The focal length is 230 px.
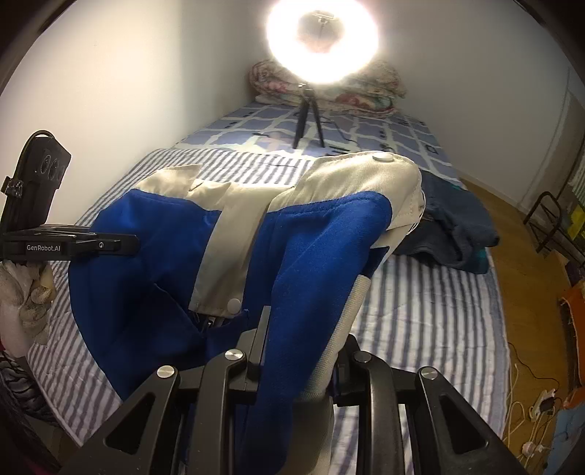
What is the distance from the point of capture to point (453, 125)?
1.13 metres

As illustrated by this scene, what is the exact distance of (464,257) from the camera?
29.6 centimetres

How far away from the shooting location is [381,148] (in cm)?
67.9

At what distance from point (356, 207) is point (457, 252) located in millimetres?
317

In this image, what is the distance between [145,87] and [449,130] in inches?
70.77

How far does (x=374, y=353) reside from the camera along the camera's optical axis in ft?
0.81

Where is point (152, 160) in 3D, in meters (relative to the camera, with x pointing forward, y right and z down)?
(0.538, -0.421, -0.275)

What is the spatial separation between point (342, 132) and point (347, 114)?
0.971 ft

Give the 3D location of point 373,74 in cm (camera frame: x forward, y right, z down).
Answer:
(71.8, 35.2, -78.4)

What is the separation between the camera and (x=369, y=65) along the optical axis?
27.27 inches

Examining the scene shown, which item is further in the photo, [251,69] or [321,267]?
[251,69]

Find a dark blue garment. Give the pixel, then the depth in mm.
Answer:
[453, 223], 304 mm

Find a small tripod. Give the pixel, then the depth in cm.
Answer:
[303,116], 56.1 cm

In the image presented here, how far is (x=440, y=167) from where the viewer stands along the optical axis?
65.9 cm

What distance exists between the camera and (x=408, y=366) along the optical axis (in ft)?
0.76

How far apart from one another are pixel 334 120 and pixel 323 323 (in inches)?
37.91

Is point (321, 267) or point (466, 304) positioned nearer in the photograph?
point (321, 267)

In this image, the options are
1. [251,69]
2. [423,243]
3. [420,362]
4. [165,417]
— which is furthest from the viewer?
[251,69]

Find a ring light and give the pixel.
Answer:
[322,40]

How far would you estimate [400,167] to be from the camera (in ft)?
0.36
